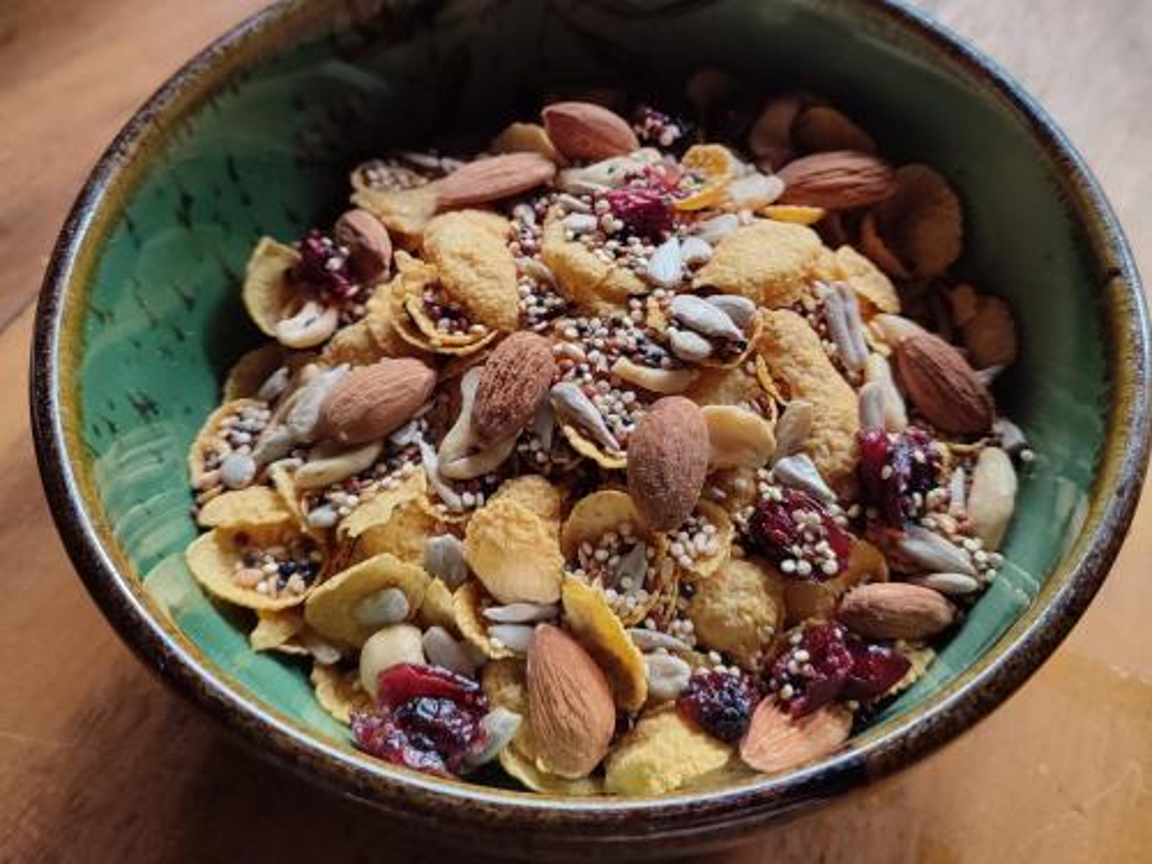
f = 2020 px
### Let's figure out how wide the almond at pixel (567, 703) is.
I'd put it at 13 mm.

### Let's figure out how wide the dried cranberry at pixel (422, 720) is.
I'd put it at 16 mm.

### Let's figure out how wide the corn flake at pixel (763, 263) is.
I'd put it at 14 mm.

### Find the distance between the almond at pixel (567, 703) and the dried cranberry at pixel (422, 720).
About 22 mm.

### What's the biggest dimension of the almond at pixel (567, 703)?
I'd put the almond at pixel (567, 703) at 23 mm.

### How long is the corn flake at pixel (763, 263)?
Roughly 21 mm.

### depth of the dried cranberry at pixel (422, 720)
Close to 309 mm.

